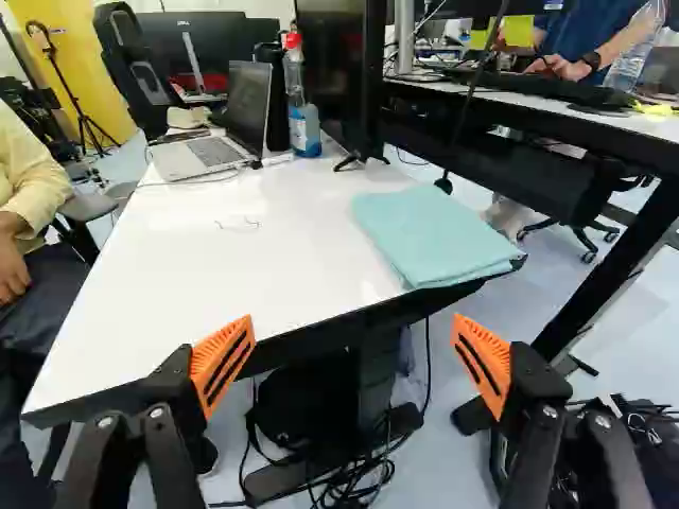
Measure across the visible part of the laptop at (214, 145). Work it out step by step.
True span ≈ 30.3 cm
Opposite edges: (183, 180), (270, 84)
Span in pixels = √((270 − 183)² + (180 − 84)²) = 130 px
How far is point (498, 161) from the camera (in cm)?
52.5
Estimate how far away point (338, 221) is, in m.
0.437
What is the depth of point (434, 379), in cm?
101.0
